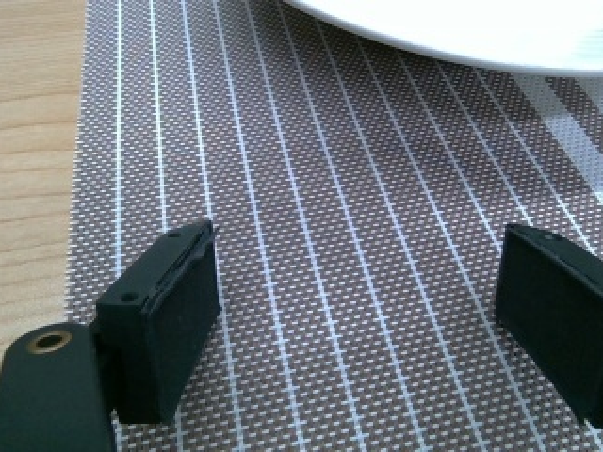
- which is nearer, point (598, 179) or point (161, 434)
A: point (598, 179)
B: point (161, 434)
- B
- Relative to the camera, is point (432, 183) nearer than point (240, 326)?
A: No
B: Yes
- A
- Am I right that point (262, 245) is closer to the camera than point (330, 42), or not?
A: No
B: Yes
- B
